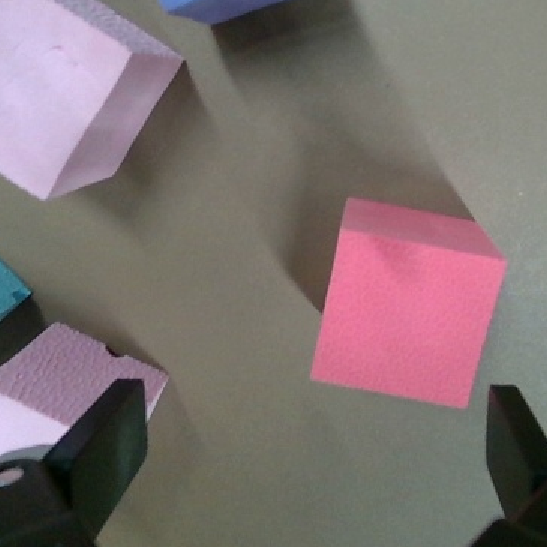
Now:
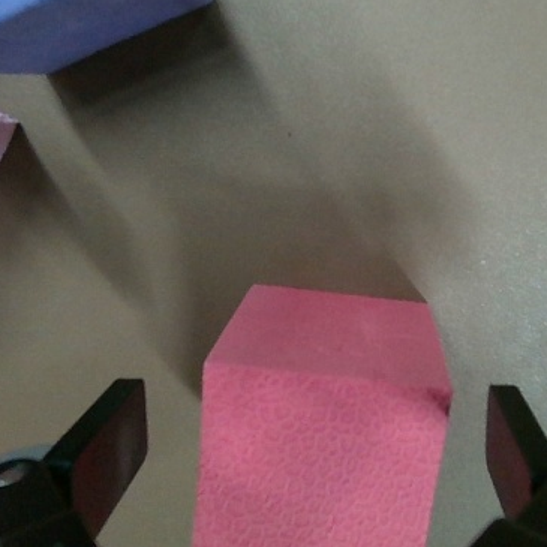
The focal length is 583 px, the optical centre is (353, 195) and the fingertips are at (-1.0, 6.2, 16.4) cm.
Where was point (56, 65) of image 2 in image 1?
[224, 19]
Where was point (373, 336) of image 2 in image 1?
[445, 232]
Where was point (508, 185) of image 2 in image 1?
[544, 138]
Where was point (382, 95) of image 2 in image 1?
[459, 62]
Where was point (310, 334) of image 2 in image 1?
[402, 226]
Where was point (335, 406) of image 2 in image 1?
[425, 266]
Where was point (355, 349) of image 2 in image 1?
[435, 237]
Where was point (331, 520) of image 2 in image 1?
[413, 348]
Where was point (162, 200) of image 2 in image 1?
[286, 128]
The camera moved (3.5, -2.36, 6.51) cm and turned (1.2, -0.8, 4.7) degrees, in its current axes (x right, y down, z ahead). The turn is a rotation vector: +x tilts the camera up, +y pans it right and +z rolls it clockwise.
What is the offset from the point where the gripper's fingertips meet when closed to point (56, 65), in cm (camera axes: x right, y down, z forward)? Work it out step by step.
Same point in image 1: (224, 19)
Lens distortion: small
Without the rotation = (224, 19) rotated by (-1.2, 0.8, -4.7) degrees = (220, 43)
Shift in x = 220 − 56 = 164 px
Pixels from centre = 220 − 353 = -133 px
Depth = (focal length × move right − pixels from centre × move ahead) ÷ shift = (583 × 3.5 − (-133) × 6.51) ÷ 164 = (2040.5 − (-865.83)) ÷ 164 = 2906.33 ÷ 164 = 17.7 cm
Right of the camera = (x − centre x) × depth ÷ focal length = (56 − 353) × 17.7 ÷ 583 = -9.0 cm
Down from the camera = (y − centre y) × depth ÷ focal length = (65 − 195) × 17.7 ÷ 583 = -3.9 cm
Offset = (right, down, depth) − fingertips = (-9.0, -3.9, 17.7) − (-1.0, 6.2, 16.4) = (-8.0, -10.1, 1.3) cm
Would the fingertips close on that exact spot? no
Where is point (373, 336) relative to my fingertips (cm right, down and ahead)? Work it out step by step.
Same point in image 1: (445, 232)
Lens distortion: small
Without the rotation = (445, 232) rotated by (-1.2, 0.8, -4.7) degrees = (457, 236)
Shift in y = 236 − 336 = -100 px
Pixels from centre = 236 − 195 = 41 px
Depth = (focal length × move down − pixels from centre × move ahead) ÷ shift = (583 × (-2.36) − 41 × 6.51) ÷ (-100) = (-1375.88 − 266.91) ÷ (-100) = -1642.79 ÷ (-100) = 16.4 cm
Right of the camera = (x − centre x) × depth ÷ focal length = (373 − 353) × 16.4 ÷ 583 = 0.6 cm
Down from the camera = (y − centre y) × depth ÷ focal length = (336 − 195) × 16.4 ÷ 583 = 4.0 cm
Offset = (right, down, depth) − fingertips = (0.6, 4.0, 16.4) − (-1.0, 6.2, 16.4) = (1.6, -2.2, 0.0) cm
Would the fingertips close on that exact spot? no
